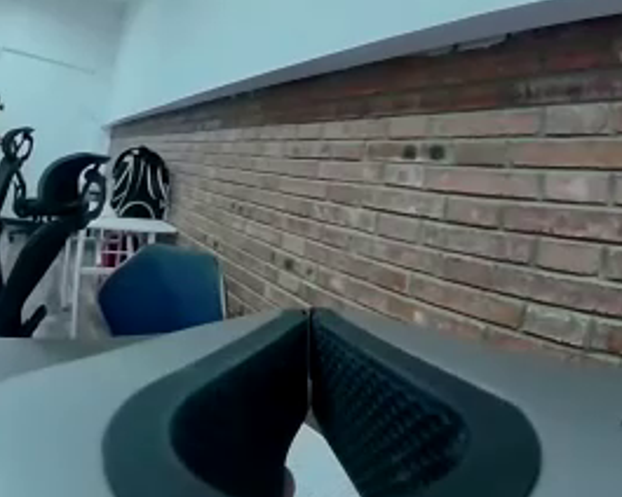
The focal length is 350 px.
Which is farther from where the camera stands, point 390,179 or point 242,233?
point 242,233

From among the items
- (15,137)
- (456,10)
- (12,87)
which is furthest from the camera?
(12,87)

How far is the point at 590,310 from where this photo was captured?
53.4 centimetres

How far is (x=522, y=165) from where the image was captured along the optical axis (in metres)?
0.60

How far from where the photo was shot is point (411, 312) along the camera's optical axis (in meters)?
0.81

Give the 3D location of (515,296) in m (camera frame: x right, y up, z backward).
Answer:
(0.376, -0.105, -0.634)

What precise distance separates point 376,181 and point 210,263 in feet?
2.13

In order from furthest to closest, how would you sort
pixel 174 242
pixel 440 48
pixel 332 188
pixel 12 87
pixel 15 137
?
pixel 12 87 → pixel 174 242 → pixel 15 137 → pixel 332 188 → pixel 440 48

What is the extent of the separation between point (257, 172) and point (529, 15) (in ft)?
3.37

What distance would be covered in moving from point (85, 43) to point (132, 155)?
3326mm

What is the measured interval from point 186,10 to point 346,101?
1.48m

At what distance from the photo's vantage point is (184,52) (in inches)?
64.33

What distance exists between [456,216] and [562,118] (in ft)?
0.93

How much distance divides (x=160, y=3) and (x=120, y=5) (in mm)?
2481

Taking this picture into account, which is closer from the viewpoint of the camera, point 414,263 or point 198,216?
point 414,263

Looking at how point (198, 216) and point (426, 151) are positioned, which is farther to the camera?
point (198, 216)

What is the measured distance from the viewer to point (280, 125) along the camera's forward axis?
118.8 cm

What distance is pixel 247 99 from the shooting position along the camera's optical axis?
4.495 ft

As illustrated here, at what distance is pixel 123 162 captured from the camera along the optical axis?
1.93 meters

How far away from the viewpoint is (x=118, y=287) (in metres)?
1.16

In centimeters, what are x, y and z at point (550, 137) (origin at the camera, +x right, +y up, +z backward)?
(44.2, 17.9, -55.9)

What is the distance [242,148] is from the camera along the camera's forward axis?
1385mm

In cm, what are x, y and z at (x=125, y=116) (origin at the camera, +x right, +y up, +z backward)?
(-164.7, 108.8, -273.9)
